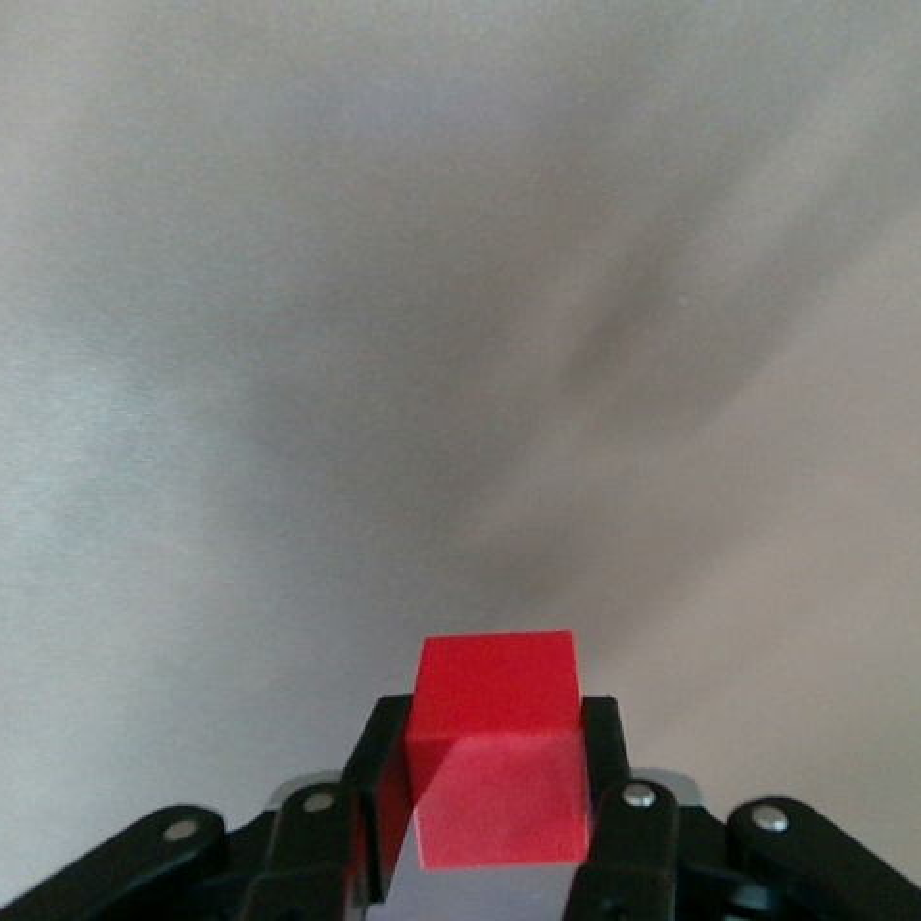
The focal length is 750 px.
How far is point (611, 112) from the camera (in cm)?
18.2
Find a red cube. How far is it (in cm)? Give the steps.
Position in the image: (495, 733)
Opposite edges: (490, 636), (501, 864)
Size in pixels = √((501 - 490)² + (864 - 636)²) = 228 px
Physical size ≈ 4.7 cm
Depth = focal length · physical size / size in pixels = 750 · 4.7 / 228 = 15.5 cm
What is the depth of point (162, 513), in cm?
23.5
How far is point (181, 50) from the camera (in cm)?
16.6
